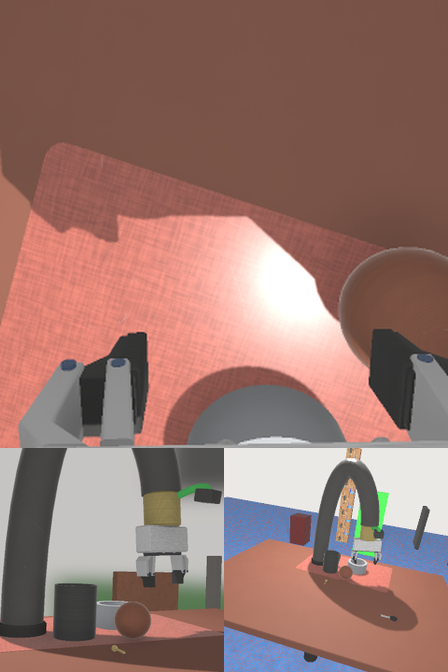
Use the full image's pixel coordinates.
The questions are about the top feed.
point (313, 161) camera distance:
247mm
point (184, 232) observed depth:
252mm
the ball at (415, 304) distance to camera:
197mm
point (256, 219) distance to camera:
251mm
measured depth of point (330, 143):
245mm
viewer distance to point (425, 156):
247mm
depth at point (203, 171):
246mm
